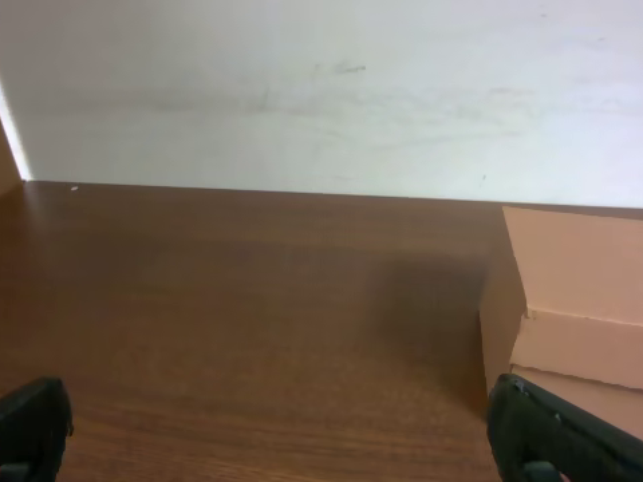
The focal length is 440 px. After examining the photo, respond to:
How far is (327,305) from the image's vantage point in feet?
1.332

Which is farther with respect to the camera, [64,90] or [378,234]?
[64,90]

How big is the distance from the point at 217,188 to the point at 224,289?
26.6 centimetres

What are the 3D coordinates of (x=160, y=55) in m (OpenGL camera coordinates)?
(-0.216, 0.249, -0.565)

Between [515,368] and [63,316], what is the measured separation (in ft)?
1.209

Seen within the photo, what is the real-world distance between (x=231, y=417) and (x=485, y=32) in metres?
0.496

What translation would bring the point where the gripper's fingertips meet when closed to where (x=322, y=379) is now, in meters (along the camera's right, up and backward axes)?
(0.010, -0.070, -0.233)

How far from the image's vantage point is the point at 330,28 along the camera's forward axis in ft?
1.749

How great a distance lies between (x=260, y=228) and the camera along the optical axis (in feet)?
1.770

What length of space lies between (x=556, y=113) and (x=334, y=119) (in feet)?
0.887

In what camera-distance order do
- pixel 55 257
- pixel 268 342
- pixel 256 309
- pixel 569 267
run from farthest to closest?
pixel 55 257 → pixel 256 309 → pixel 268 342 → pixel 569 267

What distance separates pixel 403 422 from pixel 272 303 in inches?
6.36

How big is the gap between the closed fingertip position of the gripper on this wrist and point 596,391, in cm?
23.3

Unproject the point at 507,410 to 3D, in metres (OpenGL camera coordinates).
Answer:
(0.038, -0.035, -0.092)

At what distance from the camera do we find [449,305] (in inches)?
16.18

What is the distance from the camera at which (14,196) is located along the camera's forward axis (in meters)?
0.622

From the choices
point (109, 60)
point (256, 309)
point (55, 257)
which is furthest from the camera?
point (109, 60)

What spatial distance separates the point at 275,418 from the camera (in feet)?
0.969

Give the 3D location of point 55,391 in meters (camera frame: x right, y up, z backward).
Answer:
(-0.056, -0.032, -0.086)

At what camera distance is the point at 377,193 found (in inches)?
24.70

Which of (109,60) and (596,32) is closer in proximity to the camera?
(596,32)

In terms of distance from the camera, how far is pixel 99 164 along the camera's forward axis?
0.649 meters

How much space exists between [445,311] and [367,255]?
113 mm

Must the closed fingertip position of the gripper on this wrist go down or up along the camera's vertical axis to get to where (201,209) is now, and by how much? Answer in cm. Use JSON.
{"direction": "up", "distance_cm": 7.7}

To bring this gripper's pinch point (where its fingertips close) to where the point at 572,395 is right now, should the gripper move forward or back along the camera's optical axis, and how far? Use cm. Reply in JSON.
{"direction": "forward", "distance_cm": 16.5}

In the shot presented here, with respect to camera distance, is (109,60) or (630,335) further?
(109,60)

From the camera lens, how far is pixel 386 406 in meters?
0.309
